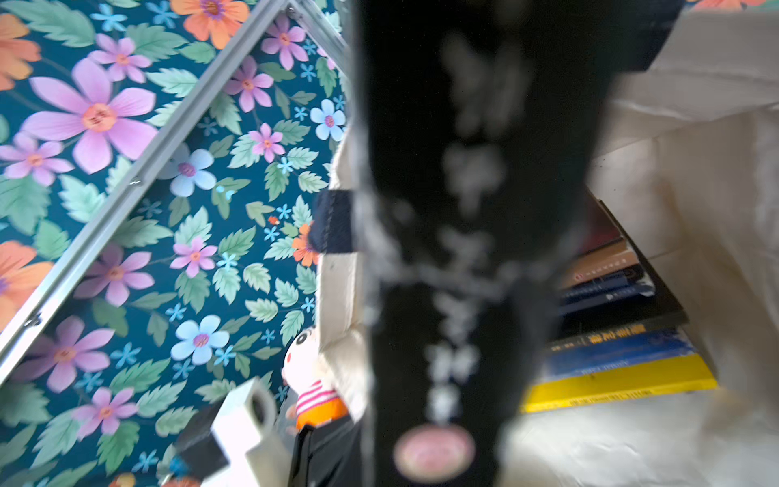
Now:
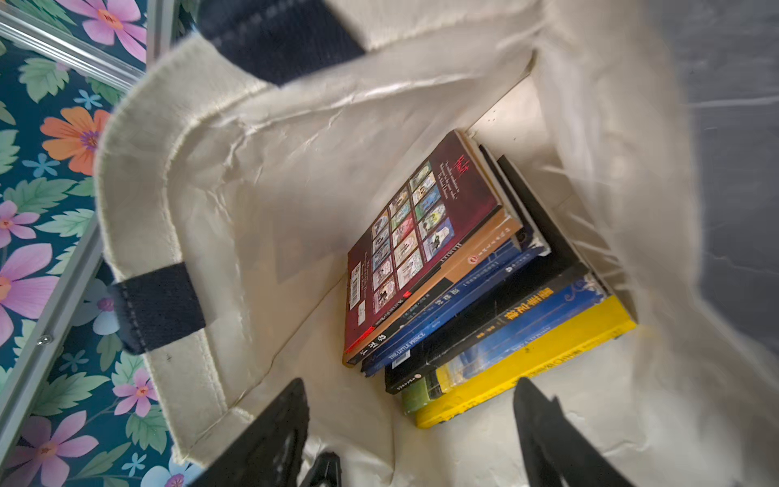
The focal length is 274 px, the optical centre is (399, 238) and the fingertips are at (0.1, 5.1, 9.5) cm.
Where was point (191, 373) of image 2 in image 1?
[339, 286]
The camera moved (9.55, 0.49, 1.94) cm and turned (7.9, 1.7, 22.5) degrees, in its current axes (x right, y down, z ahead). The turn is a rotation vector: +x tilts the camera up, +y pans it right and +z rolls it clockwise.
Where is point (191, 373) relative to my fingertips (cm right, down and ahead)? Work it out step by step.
Same point in image 1: (339, 286)
Lens distortion: small
Without the rotation = (339, 286) rotated by (-7.9, -1.7, -22.5) degrees = (360, 348)
Disparity in x = 360 − 191 = 169 px
Pixels from centre = 360 − 399 = -39 px
Depth = (focal length × move right − pixels from centre × move ahead) / disparity = (274 × 9.55 − (-39) × 1.94) / 169 = (2616.7 − (-75.66)) / 169 = 2692.36 / 169 = 15.9 cm
Right of the camera ≈ -12.2 cm
Down from the camera ≈ 7.4 cm
From the fingertips = (right, down, depth) − fingertips = (-12.2, 7.4, 15.9) − (0.1, 5.1, 9.5) = (-12.3, 2.3, 6.4) cm
Between the fingers? no
